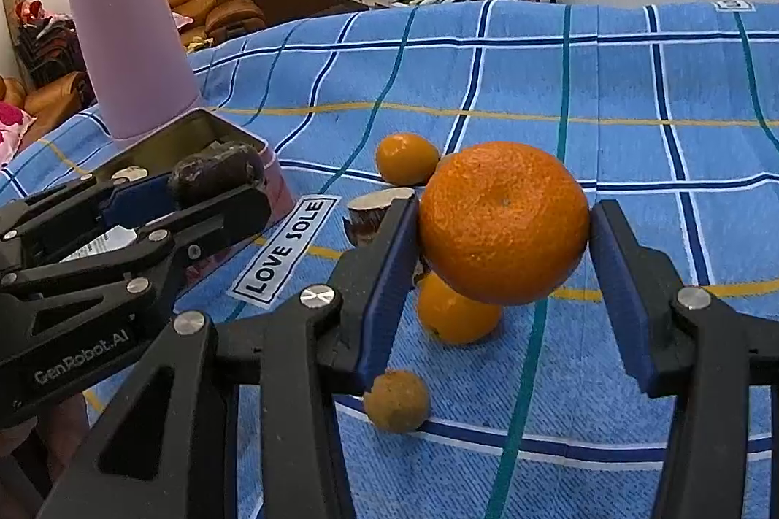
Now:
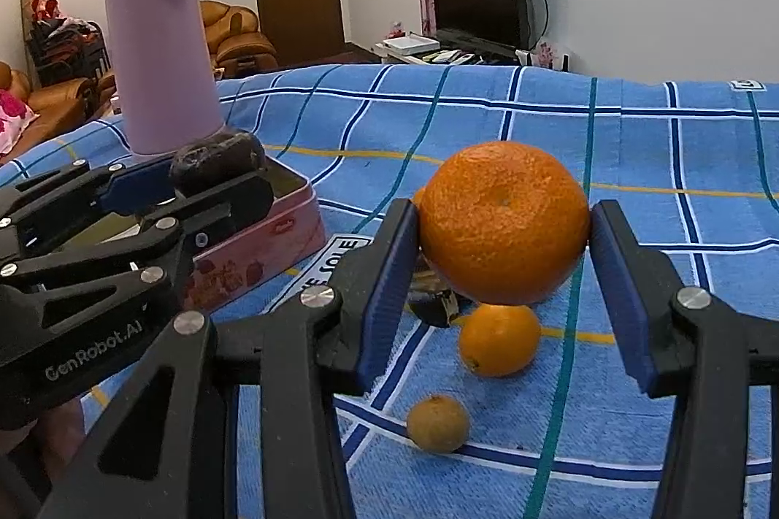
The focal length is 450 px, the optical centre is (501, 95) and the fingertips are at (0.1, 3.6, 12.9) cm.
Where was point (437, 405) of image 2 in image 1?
[392, 382]
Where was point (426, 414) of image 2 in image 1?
[379, 392]
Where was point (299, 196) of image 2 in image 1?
[264, 159]
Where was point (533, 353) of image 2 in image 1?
[501, 314]
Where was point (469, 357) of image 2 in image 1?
[428, 323]
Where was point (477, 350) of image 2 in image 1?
[438, 316]
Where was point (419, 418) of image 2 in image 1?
[374, 396]
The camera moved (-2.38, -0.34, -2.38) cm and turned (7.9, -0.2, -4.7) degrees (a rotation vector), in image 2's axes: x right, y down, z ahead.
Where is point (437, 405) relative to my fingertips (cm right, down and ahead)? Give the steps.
Same point in image 1: (392, 382)
Lens distortion: too large to triangulate
Depth by eye ≈ 14.7 cm
Right of the camera ≈ -2.6 cm
Down from the camera ≈ 12.4 cm
Offset = (right, down, depth) - fingertips = (-2.6, 12.4, 14.7) - (0.1, 3.6, 12.9) = (-2.7, 8.8, 1.8) cm
Between the fingers? no
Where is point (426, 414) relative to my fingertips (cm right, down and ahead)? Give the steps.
Same point in image 1: (379, 392)
Lens distortion: too large to triangulate
Depth by eye ≈ 14.3 cm
Right of the camera ≈ -3.0 cm
Down from the camera ≈ 12.6 cm
Offset = (right, down, depth) - fingertips = (-3.0, 12.6, 14.3) - (0.1, 3.6, 12.9) = (-3.1, 9.0, 1.4) cm
Between the fingers? no
